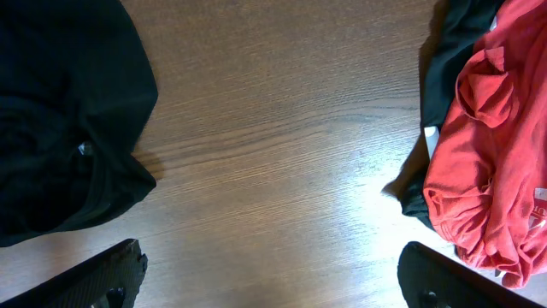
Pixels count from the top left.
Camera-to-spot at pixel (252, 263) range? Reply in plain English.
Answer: Somewhere near 35.4 centimetres.
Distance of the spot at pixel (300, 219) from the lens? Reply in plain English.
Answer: Looks like 33.5 centimetres.
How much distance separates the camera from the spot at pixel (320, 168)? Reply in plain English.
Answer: Close to 31.4 centimetres.
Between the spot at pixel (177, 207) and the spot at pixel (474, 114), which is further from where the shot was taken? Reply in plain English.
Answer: Looks like the spot at pixel (177, 207).
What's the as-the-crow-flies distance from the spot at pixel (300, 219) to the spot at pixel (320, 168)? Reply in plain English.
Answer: They're about 7.0 centimetres apart.
